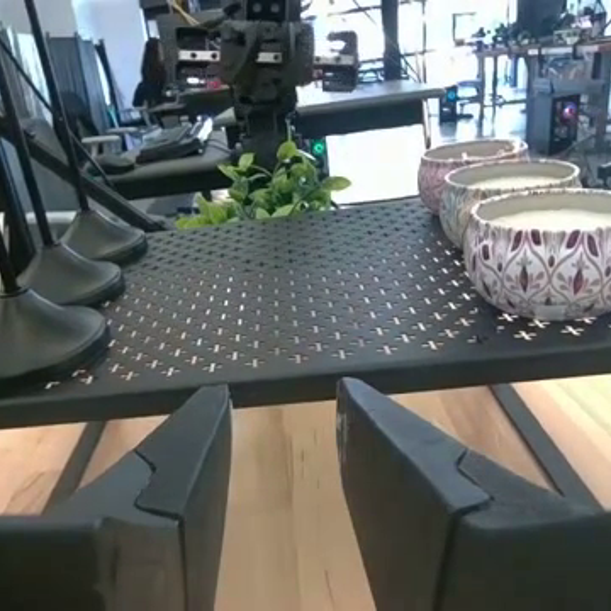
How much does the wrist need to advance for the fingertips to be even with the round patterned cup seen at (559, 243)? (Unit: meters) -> Estimated 0.082 m.
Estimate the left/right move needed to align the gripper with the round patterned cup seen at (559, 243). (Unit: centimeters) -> Just about 9.7 cm right.
